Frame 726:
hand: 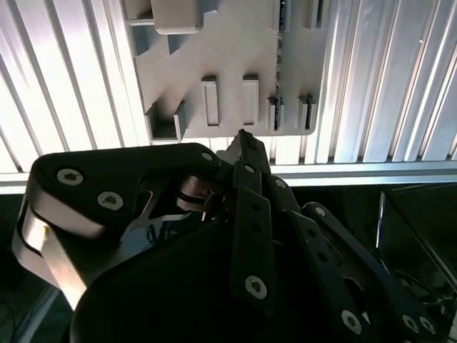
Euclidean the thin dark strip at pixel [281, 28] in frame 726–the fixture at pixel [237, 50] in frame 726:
0.053 m.
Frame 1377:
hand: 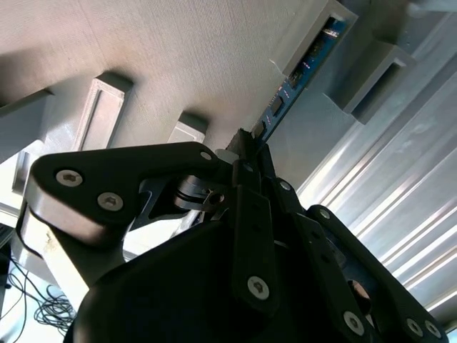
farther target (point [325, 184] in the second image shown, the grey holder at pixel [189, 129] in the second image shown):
Point [325, 184] in the second image shown.
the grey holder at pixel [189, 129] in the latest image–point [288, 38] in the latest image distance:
0.069 m.
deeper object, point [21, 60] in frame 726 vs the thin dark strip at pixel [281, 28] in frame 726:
Point [21, 60] in frame 726.
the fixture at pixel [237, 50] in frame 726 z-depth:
0.306 m.
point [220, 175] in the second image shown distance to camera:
0.119 m.
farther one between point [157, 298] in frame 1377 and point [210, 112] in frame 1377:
Point [210, 112] in frame 1377.
